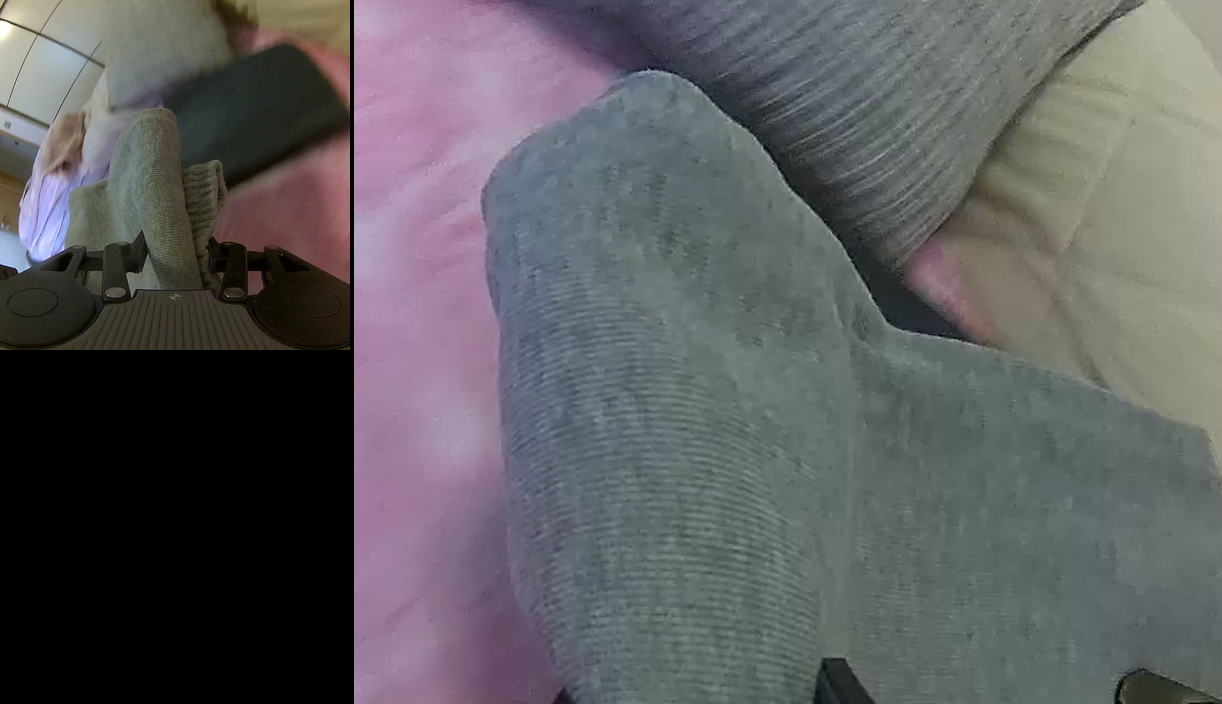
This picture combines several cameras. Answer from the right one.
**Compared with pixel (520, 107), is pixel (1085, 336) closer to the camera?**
No

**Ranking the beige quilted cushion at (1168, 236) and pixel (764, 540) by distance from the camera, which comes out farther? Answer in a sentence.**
My answer is the beige quilted cushion at (1168, 236).

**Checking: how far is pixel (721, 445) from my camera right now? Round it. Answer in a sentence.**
It's roughly 14 centimeters from the lens.

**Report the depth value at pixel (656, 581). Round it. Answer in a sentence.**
The camera is 13 centimeters from pixel (656, 581).

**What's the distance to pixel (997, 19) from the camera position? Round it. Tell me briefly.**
Looks like 51 centimeters.

